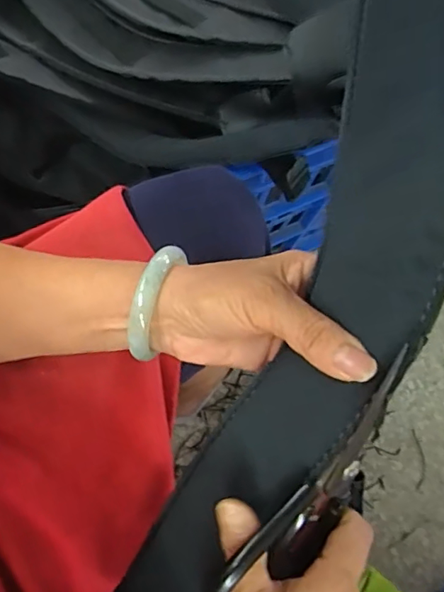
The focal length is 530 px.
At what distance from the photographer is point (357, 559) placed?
0.885 ft

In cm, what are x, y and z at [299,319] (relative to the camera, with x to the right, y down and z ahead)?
(3.6, 1.2, 26.1)

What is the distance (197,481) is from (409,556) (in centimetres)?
60.8

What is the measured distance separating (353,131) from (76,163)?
0.39m

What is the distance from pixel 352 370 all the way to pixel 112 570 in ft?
0.76

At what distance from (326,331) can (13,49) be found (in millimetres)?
443

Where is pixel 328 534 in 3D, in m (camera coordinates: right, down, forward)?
(0.055, 0.126, 0.281)

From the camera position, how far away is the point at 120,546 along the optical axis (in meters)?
0.36

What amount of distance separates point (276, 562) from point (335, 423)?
0.271ft

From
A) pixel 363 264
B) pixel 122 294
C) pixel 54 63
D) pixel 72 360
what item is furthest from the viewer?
pixel 54 63

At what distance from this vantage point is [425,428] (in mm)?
831

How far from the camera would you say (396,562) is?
2.509 feet

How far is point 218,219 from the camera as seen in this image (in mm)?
367

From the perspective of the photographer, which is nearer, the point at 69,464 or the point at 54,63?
the point at 69,464

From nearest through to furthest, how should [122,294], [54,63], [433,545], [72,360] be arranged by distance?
1. [122,294]
2. [72,360]
3. [54,63]
4. [433,545]

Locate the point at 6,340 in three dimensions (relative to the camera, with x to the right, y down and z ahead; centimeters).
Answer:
(-13.0, 2.7, 30.2)

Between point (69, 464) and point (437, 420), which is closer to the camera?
point (69, 464)

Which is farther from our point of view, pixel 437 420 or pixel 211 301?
pixel 437 420

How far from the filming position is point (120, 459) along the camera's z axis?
363 millimetres

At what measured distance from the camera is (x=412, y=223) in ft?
0.83

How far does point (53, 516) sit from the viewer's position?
345mm

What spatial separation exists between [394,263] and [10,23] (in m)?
0.48

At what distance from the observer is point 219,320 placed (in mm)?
275
